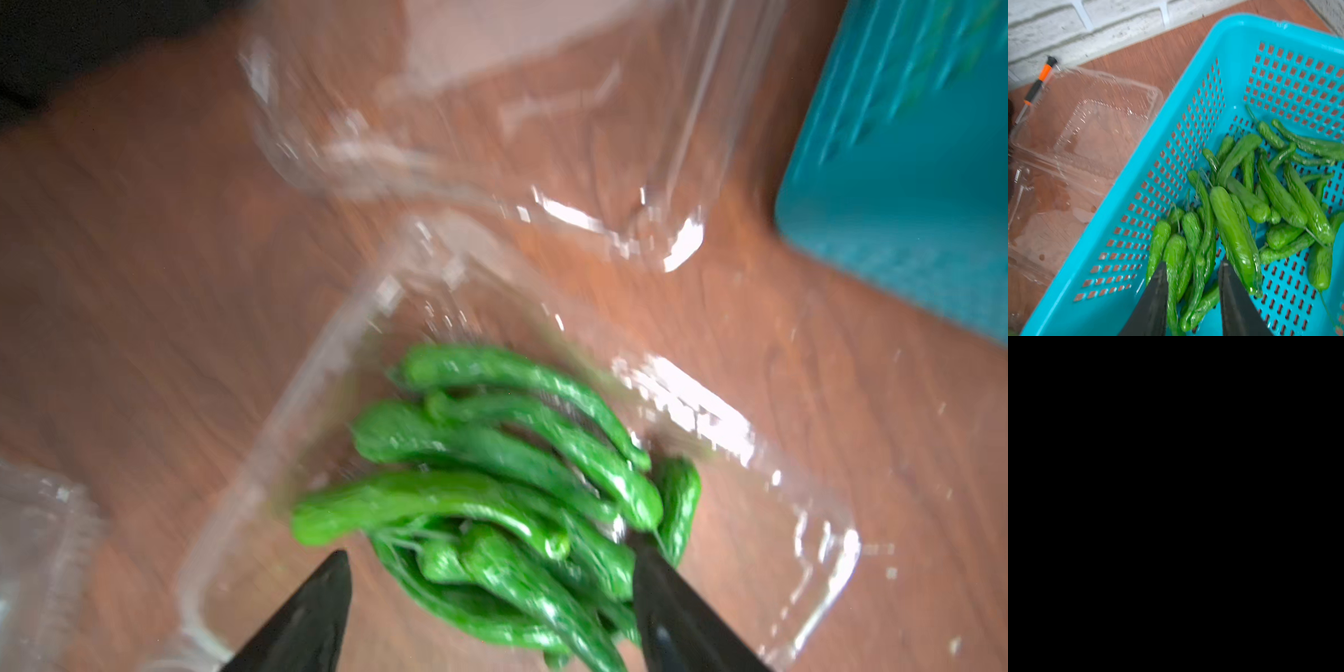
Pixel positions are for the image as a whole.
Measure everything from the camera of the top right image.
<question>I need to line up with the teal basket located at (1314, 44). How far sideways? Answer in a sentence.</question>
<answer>Laterally, the teal basket located at (1314, 44) lies away from the gripper tips by 10.9 centimeters right.</answer>
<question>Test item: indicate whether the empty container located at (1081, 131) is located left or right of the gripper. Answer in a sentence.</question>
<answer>To grasp the empty container located at (1081, 131), the jaws have to slide left.</answer>
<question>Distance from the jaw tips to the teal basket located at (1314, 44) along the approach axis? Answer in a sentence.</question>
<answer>Only counting the approach direction, the teal basket located at (1314, 44) is forward of the fingertip plane by 14.9 centimeters.</answer>
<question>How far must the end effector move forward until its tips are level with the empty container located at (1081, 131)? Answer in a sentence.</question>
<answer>Counting only the direction the gripper points, the empty container located at (1081, 131) is ahead of the jaw tips by 22.3 centimeters.</answer>
